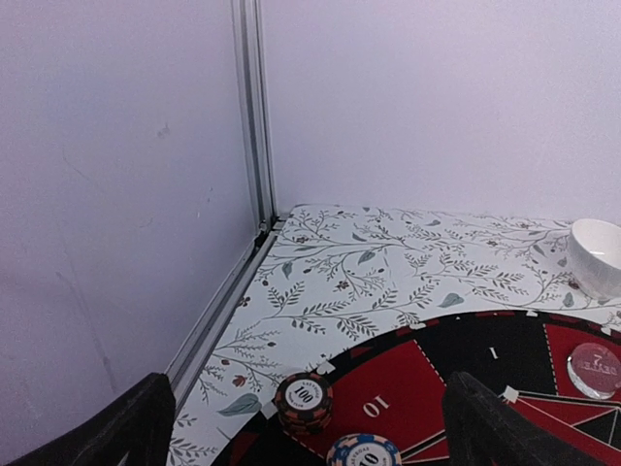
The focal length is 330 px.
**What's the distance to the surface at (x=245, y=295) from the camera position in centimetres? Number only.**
34.5

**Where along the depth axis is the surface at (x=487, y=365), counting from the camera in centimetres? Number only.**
23.6

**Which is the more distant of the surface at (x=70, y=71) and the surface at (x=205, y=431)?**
surface at (x=205, y=431)

